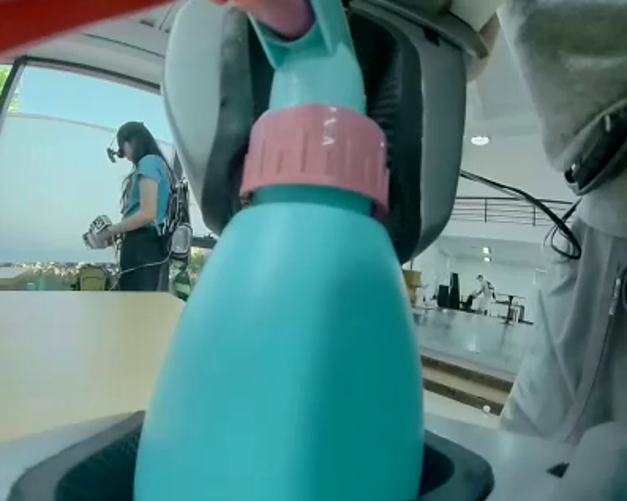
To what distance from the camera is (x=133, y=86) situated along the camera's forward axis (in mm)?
1616

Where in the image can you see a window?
[52,180]

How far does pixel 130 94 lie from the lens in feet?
5.31

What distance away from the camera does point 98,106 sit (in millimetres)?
1418

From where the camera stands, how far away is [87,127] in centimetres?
136.6

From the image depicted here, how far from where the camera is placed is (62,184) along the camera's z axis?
123.9cm

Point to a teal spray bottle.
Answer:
[286,413]
